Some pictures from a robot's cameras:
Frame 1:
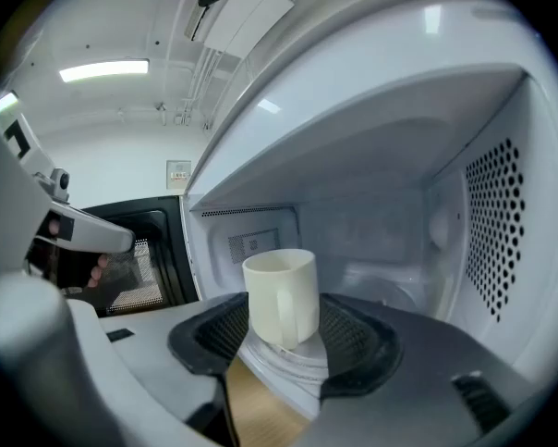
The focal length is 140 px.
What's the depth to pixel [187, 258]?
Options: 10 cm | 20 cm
20 cm
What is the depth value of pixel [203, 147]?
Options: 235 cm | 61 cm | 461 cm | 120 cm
235 cm
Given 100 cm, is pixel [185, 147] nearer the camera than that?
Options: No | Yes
No
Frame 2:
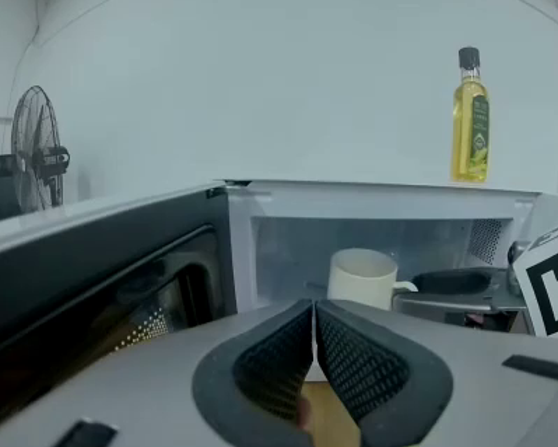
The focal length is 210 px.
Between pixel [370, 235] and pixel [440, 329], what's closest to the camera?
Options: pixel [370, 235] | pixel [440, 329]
pixel [440, 329]
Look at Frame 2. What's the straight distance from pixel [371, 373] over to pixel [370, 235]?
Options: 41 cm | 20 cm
41 cm
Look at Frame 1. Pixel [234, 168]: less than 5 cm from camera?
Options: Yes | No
No
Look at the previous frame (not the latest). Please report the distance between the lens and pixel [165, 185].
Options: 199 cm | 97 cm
199 cm
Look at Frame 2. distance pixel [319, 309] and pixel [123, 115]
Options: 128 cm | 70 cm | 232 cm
70 cm
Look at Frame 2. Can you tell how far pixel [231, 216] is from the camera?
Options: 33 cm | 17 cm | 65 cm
17 cm
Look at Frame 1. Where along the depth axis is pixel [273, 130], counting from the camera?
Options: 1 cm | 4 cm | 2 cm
4 cm
